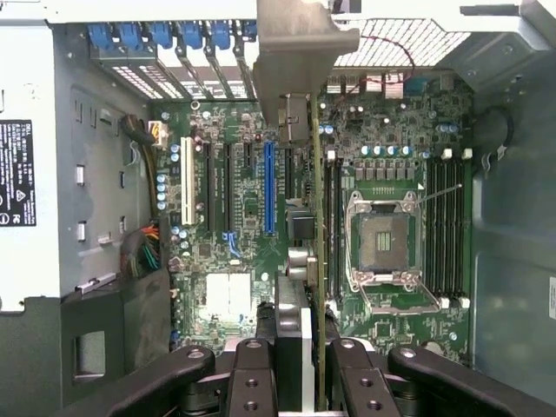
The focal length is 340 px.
Input: Which is the more distant of the point at column 206, row 71 and the point at column 201, row 233?
Output: The point at column 201, row 233.
Input: Depth to the point at column 352, row 101, please.
Output: 34.1 cm.
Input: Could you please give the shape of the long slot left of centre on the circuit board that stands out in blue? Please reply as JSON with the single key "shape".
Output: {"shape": "long narrow rectangle"}
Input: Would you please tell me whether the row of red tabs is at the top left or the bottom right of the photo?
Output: The row of tabs is at the top left, but the tabs are blue rather than red.
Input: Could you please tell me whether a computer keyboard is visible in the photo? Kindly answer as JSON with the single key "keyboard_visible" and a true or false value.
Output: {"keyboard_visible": false}
